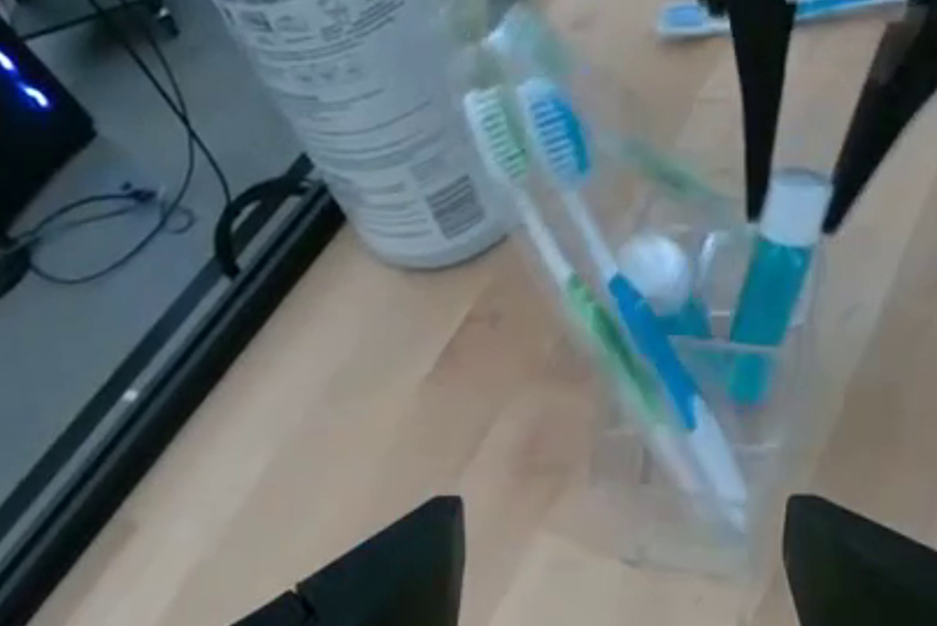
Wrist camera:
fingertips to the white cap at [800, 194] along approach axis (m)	0.16
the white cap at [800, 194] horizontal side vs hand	right
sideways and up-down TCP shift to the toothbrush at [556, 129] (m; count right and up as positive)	[-0.01, 0.05]
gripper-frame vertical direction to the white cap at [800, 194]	up
